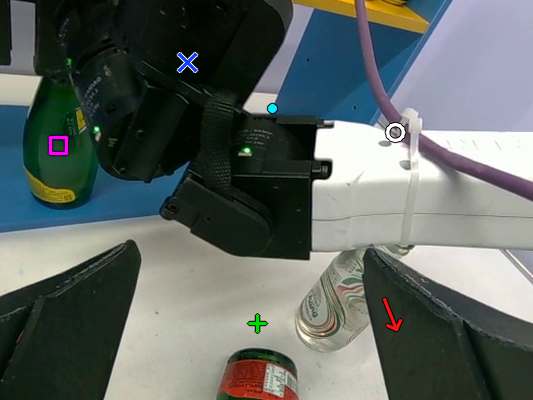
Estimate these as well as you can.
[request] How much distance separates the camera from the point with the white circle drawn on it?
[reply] About 8.8 inches
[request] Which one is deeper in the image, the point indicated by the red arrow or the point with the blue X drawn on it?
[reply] The point with the blue X drawn on it
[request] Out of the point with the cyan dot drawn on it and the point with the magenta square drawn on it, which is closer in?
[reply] The point with the magenta square drawn on it
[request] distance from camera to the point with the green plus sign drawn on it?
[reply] About 16.2 inches
